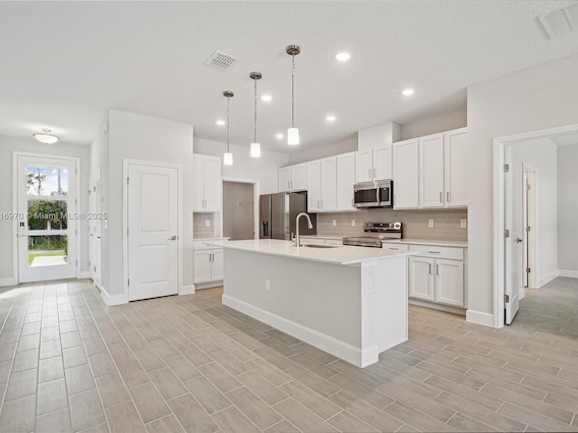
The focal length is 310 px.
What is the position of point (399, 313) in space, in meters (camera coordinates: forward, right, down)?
(3.03, 1.08, 0.95)

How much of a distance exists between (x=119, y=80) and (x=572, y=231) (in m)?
8.26

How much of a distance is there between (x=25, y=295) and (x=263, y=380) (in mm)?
5011

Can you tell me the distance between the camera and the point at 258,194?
23.0ft

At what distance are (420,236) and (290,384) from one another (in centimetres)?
346

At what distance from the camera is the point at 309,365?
103 inches

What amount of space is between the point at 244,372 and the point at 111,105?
398cm

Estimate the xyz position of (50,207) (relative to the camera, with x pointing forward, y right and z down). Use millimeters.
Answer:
(6558, -4798, -174)

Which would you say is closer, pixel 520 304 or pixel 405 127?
pixel 520 304

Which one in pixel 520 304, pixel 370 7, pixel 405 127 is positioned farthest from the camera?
pixel 405 127

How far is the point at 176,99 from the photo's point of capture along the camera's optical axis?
4213mm

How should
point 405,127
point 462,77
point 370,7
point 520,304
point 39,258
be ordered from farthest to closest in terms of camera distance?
point 39,258, point 405,127, point 520,304, point 462,77, point 370,7

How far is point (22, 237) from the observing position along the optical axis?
20.6 ft

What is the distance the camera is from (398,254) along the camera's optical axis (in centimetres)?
290

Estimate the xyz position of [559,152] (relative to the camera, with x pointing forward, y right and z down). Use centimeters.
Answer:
(636, 567, -133)

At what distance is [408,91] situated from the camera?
12.7ft

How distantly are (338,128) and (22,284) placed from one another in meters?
6.59

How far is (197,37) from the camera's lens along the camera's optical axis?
278 centimetres

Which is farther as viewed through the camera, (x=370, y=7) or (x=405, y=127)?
(x=405, y=127)

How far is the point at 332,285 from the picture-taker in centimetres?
285

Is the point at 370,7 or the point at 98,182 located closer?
the point at 370,7

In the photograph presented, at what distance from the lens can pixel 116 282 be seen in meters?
4.67

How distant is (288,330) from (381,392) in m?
1.32
